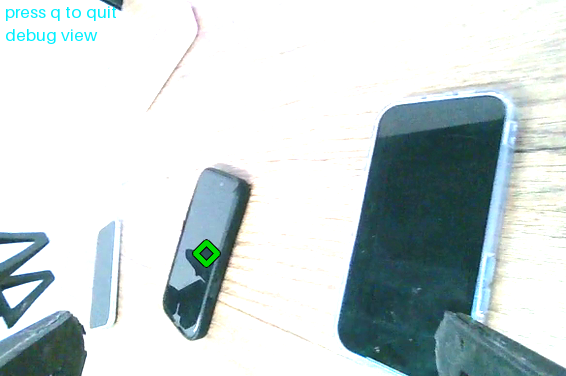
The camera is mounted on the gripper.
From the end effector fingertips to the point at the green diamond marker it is 9.7 inches.
